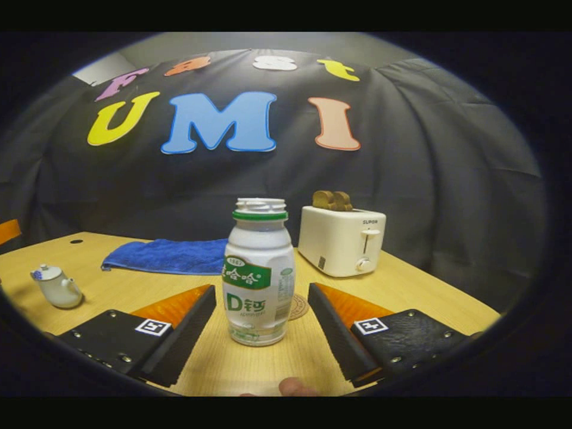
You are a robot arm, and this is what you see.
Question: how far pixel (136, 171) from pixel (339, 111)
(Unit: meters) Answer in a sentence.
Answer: Between pixel (136, 171) and pixel (339, 111), the distance is 0.729 metres.

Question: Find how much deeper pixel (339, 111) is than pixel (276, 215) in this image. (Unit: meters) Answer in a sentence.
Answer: The additional distance from the camera to pixel (339, 111), beyond pixel (276, 215), is 0.364 metres.

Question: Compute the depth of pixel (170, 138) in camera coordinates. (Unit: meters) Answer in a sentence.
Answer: The camera is separated from pixel (170, 138) by 0.418 metres.

